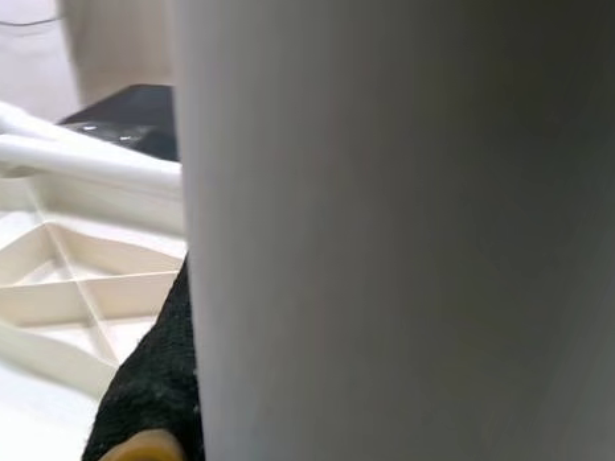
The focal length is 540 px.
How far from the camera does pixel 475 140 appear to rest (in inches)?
1.89

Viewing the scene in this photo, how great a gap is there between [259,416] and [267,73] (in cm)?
4.1

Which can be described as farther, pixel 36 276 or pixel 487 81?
pixel 36 276

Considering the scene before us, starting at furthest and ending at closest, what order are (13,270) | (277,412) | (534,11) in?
(13,270), (277,412), (534,11)

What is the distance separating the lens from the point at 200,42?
0.180 ft

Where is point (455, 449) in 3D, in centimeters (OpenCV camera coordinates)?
(1.7, 2.5, 6.2)

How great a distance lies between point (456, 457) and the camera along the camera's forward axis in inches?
2.47

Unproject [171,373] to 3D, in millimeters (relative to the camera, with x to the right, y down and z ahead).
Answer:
(-18, 18, 70)

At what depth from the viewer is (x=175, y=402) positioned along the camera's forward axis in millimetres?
69

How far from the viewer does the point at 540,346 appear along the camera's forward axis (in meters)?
0.06

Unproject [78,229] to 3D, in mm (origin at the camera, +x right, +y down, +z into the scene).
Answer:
(-162, -1, 375)

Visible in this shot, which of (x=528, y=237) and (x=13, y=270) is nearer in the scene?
(x=528, y=237)

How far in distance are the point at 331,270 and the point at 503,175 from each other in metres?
0.02

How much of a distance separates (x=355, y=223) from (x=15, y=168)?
421 millimetres

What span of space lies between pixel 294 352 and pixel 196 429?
1.9 centimetres

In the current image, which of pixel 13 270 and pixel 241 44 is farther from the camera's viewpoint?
pixel 13 270

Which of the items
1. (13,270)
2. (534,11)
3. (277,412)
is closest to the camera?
(534,11)

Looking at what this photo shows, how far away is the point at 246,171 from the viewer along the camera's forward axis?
5.6 centimetres

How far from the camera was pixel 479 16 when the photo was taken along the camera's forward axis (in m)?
0.04

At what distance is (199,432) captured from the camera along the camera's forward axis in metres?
0.07

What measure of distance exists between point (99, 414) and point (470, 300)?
4.7 cm

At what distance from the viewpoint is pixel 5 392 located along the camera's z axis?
26.6cm
